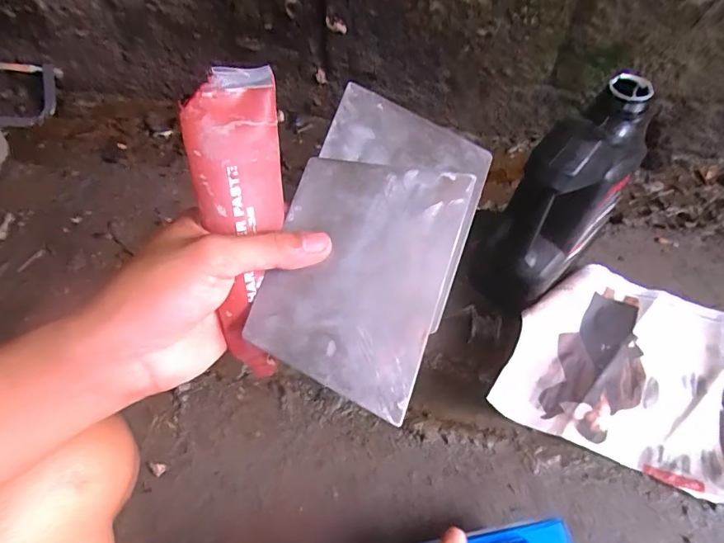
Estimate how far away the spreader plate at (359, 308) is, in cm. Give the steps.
Endpoints: (466, 174), (389, 423)
Physical size ≈ 14.7 cm
Apparent size = √((466 − 389)² + (423 − 174)²) = 261 px
Focal length ≈ 490 px
Depth = focal length × physical size / apparent size = 490 × 14.7 / 261 = 27.6 cm
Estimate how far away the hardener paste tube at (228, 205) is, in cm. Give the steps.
Endpoints: (232, 67), (255, 375)
Physical size ≈ 17.3 cm
Apparent size = √((255 − 232)² + (375 − 67)²) = 309 px
Depth = focal length × physical size / apparent size = 490 × 17.3 / 309 = 27.4 cm
